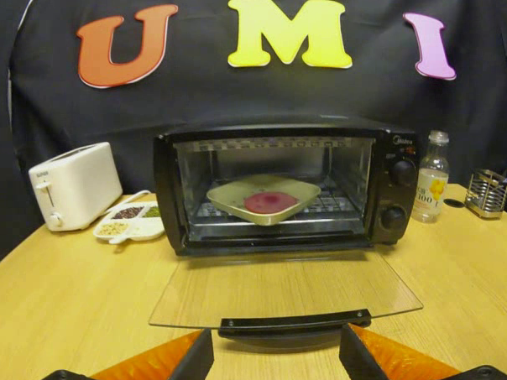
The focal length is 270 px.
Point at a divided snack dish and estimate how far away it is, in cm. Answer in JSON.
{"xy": [129, 220], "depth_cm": 43.4}
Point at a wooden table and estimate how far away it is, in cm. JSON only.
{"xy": [499, 290], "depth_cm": 24.7}
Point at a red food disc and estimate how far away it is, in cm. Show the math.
Pixel: (270, 203)
Endpoints: (243, 202), (297, 202)
Size in the image = 297 - 243 = 54 px
Real size ≈ 7.5 cm
Distance = focal length * real size / size in the image = 270 * 7.5 / 54 = 37.5 cm
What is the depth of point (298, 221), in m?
0.359
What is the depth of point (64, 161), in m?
0.359
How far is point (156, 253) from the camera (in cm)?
36.8
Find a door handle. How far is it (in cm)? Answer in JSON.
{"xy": [294, 324], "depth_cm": 21.0}
